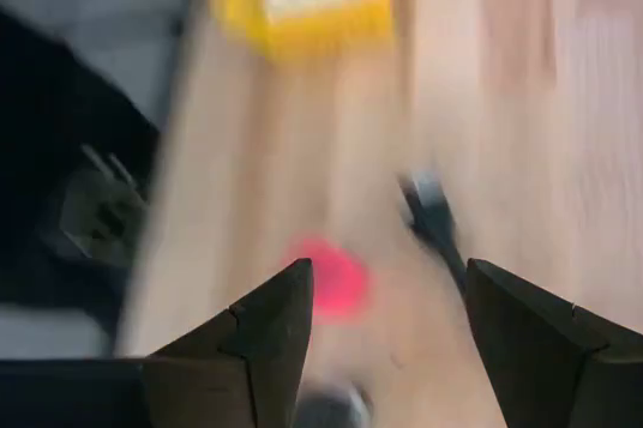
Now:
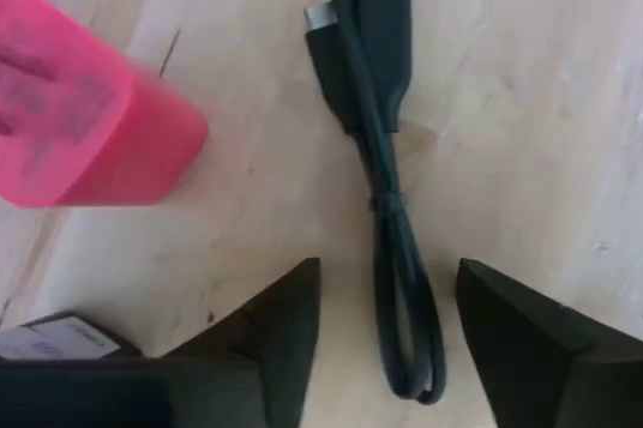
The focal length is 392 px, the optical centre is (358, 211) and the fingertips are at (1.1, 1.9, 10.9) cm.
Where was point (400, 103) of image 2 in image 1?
[454, 235]
